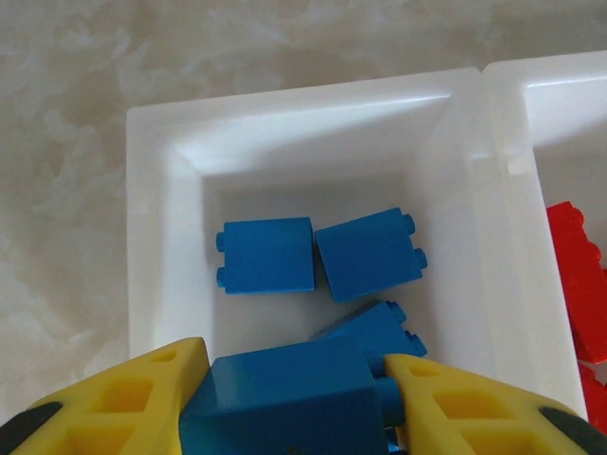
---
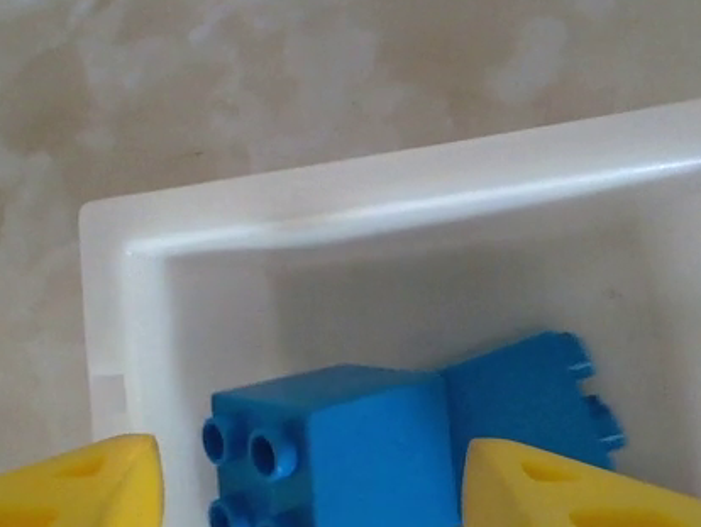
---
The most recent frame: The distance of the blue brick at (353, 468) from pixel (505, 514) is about 4.7 centimetres.
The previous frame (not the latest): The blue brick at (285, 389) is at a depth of 7.2 centimetres.
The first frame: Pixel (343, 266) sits 15.8 centimetres from the camera.
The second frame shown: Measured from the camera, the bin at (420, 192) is 10.8 centimetres away.
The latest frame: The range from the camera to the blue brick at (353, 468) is 12.3 centimetres.
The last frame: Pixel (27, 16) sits 21.6 centimetres from the camera.
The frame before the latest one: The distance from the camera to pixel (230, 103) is 12.6 centimetres.
